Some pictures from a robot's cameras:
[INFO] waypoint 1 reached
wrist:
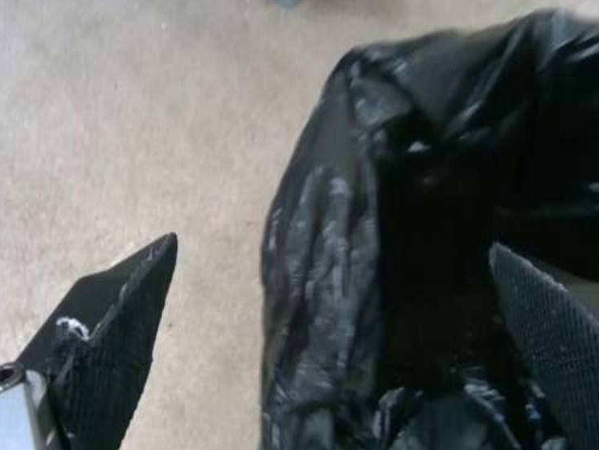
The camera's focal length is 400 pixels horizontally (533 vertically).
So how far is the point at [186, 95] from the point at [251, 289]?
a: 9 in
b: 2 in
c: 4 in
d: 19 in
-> a
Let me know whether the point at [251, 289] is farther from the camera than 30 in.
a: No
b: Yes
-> a
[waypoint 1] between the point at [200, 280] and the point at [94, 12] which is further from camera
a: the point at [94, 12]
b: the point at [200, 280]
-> a
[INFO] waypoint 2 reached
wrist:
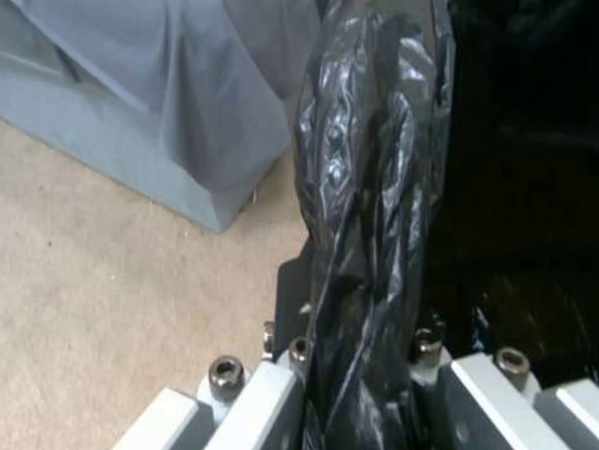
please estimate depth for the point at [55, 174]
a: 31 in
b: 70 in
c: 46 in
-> a
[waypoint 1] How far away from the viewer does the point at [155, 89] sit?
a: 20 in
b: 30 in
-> a
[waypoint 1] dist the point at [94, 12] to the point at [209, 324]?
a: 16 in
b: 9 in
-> a
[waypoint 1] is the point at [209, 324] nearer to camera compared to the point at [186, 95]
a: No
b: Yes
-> b
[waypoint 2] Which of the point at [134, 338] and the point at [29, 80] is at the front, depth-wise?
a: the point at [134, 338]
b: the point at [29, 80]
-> a
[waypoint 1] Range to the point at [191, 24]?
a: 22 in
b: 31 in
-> a
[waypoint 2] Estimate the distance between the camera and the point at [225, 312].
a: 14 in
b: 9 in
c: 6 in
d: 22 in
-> d
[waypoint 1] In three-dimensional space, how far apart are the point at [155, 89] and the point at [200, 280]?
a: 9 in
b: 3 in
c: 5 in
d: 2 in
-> a
